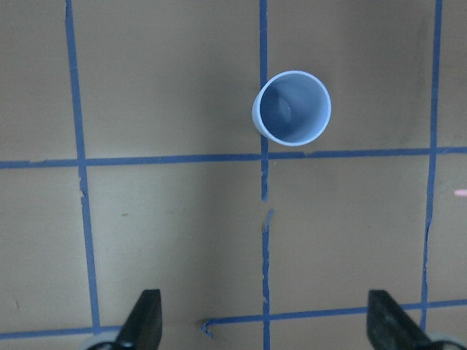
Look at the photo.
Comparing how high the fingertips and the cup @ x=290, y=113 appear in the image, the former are lower.
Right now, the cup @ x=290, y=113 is 33.7 centimeters from the gripper tips.
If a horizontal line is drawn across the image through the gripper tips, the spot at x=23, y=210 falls above it.
